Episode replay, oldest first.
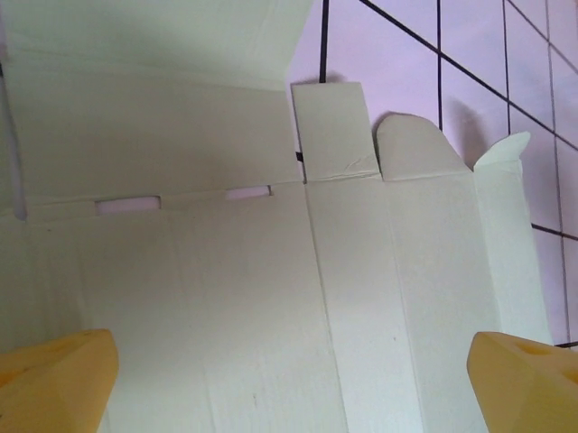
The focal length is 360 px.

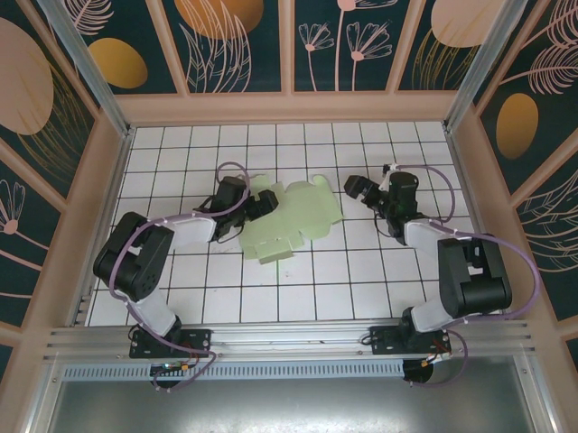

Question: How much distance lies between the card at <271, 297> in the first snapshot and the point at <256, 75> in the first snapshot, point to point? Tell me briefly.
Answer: ~9.2 cm

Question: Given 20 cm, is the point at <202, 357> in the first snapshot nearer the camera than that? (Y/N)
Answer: Y

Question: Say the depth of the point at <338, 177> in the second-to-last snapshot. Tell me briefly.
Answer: Somewhere near 17.1 cm.

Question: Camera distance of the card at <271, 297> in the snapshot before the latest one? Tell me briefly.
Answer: Looks like 14.3 cm.

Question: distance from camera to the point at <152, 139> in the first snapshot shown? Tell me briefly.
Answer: The point at <152, 139> in the first snapshot shown sits about 12.2 cm away.

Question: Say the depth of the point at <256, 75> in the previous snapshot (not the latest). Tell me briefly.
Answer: Somewhere near 14.9 cm.

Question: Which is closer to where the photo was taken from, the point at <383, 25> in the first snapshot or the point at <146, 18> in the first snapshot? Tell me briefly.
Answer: The point at <146, 18> in the first snapshot is in front.

